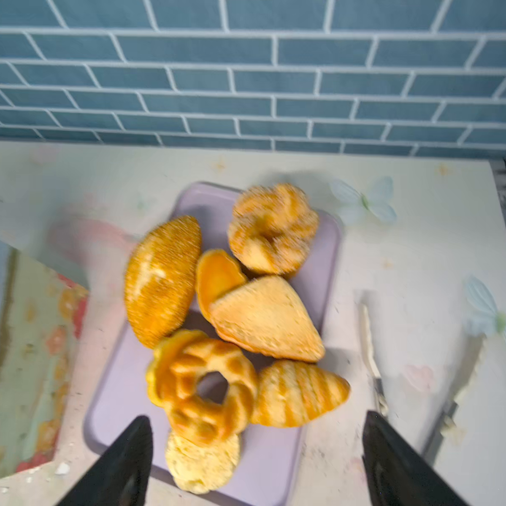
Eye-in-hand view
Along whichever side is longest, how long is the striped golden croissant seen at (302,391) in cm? Estimated 9.5 centimeters.
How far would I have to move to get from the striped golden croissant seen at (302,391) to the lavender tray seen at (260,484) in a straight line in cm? Roughly 12.1 centimeters in a straight line.
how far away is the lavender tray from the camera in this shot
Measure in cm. Roughly 33.9 centimeters.
